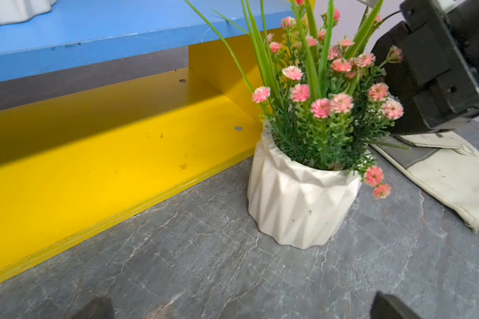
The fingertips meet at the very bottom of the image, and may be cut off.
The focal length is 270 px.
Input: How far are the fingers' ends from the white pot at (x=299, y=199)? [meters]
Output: 0.116 m in a straight line.
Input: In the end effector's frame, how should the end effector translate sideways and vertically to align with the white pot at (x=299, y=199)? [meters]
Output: The alignment correction needed for the white pot at (x=299, y=199) in the gripper frame is 0.046 m to the right and 0.026 m down.
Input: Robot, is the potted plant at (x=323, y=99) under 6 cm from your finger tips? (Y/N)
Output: N
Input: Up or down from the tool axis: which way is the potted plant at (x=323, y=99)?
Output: Go up.
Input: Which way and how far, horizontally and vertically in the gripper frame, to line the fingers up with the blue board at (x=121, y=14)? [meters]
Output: Move the gripper 0.076 m to the left and 0.088 m up.
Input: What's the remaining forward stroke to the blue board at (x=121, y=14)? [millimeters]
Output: Looks like 135 mm.
